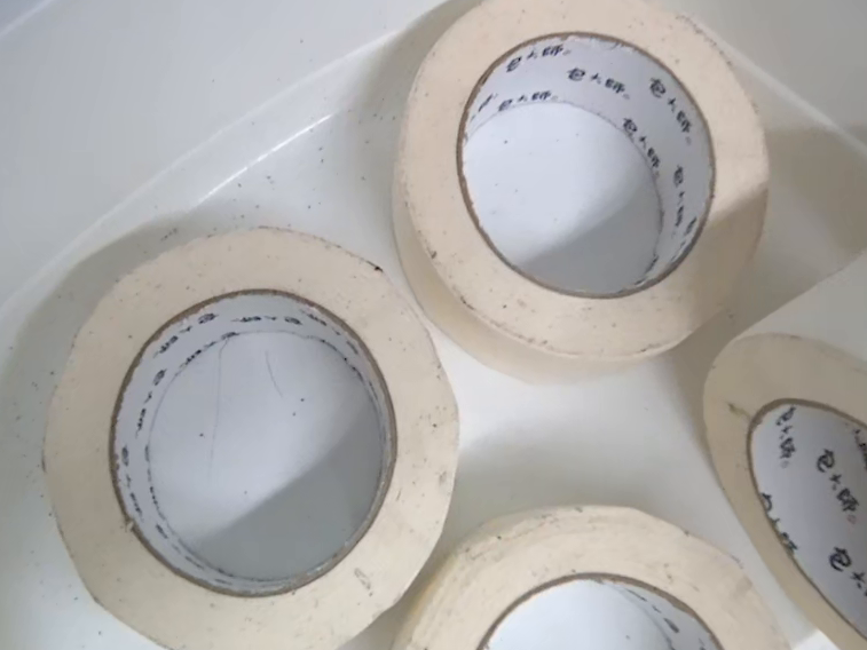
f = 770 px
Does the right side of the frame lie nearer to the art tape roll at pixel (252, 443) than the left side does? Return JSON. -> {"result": "no"}
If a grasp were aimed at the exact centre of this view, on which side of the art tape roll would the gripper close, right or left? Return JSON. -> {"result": "right"}
